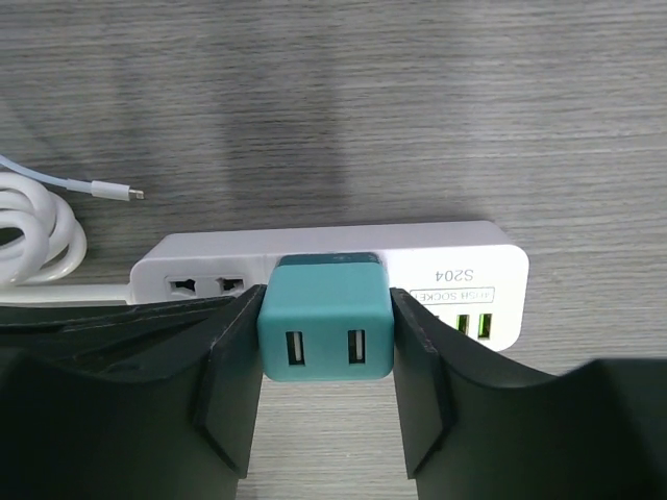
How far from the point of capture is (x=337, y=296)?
12.3cm

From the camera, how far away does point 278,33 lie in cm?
15.7

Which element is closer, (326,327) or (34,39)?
(326,327)

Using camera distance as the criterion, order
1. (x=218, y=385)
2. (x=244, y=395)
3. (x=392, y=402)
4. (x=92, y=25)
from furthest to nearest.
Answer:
(x=392, y=402)
(x=92, y=25)
(x=244, y=395)
(x=218, y=385)

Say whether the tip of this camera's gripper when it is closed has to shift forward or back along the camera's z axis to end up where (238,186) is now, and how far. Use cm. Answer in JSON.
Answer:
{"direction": "forward", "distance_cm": 3.0}

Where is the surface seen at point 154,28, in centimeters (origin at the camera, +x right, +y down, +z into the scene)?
(-7.0, -8.6, 15.7)

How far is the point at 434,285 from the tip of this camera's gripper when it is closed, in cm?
4.4

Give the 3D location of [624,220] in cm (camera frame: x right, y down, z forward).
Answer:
(13.1, -1.3, 18.2)

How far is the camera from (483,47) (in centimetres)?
15.8

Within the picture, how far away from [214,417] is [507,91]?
0.16 metres

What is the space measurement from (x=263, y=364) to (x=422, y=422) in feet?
0.18

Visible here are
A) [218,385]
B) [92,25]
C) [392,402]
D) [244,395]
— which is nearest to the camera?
[218,385]

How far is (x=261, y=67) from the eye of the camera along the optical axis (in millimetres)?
162

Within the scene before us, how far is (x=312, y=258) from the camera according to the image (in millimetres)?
149

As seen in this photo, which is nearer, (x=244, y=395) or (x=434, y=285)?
(x=244, y=395)

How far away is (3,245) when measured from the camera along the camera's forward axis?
170 millimetres

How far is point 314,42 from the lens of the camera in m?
0.16

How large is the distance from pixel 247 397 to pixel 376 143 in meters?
0.11

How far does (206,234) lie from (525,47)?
6.03 inches

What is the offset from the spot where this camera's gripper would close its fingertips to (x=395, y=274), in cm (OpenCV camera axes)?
(2.6, -0.8, 1.1)

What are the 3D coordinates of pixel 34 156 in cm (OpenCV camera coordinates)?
(-13.0, -4.0, 17.5)

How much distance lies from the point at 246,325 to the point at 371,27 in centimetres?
12.2

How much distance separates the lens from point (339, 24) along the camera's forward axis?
156 mm

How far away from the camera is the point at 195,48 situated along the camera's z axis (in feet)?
0.52

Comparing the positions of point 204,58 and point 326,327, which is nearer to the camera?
point 326,327

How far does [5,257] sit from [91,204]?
3.8 centimetres

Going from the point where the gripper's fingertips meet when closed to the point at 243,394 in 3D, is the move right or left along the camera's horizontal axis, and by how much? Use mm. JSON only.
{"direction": "left", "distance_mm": 22}
